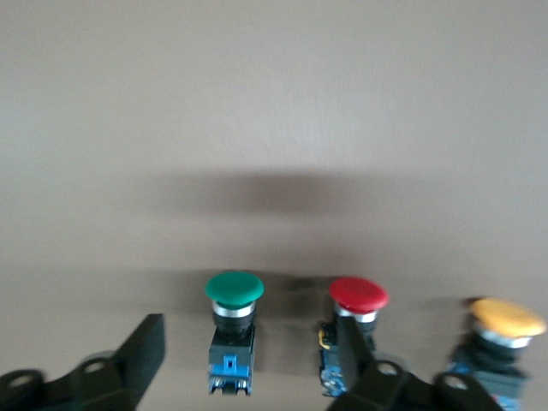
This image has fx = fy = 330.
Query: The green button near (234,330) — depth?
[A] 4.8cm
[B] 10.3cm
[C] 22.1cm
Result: C
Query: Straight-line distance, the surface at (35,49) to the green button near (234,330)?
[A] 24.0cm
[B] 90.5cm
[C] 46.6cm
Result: A
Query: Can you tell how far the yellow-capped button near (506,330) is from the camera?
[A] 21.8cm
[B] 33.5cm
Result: A
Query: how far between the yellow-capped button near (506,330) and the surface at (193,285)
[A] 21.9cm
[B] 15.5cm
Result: A
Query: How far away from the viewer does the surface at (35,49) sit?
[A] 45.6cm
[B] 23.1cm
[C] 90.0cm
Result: B
